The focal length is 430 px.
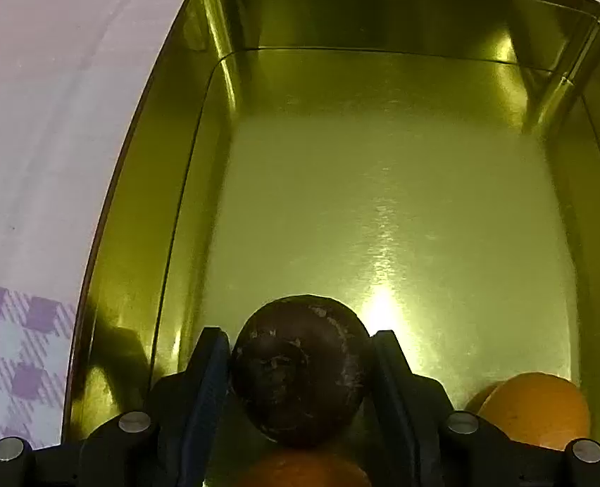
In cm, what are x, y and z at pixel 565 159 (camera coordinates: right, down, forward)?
(11.0, -3.4, 15.3)

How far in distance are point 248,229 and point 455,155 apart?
83 mm

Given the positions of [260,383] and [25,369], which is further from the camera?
[25,369]

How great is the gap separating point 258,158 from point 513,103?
0.112 metres

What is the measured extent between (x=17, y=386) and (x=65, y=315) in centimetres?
3.5

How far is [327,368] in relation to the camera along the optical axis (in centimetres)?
10.3

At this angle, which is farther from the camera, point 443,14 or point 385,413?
point 443,14

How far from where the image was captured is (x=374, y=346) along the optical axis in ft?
0.354

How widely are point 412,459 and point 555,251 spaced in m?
0.107

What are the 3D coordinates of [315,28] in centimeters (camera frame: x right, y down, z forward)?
(0.7, -9.1, 16.7)

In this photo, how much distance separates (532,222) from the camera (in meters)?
0.144

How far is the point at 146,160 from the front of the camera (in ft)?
0.394

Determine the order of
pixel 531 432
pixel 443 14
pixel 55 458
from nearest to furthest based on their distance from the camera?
1. pixel 55 458
2. pixel 531 432
3. pixel 443 14

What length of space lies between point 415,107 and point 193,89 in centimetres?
8.8

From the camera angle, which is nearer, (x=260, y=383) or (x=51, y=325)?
(x=260, y=383)

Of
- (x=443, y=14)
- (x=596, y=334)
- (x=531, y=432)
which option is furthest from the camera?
(x=443, y=14)

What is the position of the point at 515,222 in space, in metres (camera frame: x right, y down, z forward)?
(0.079, -0.007, 0.144)

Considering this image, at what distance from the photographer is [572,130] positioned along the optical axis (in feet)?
0.517

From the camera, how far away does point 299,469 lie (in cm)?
9.5

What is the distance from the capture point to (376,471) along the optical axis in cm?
11.7

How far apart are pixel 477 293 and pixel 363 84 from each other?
9.6cm

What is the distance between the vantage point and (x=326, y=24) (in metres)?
0.165

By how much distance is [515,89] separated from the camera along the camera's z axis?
0.548ft
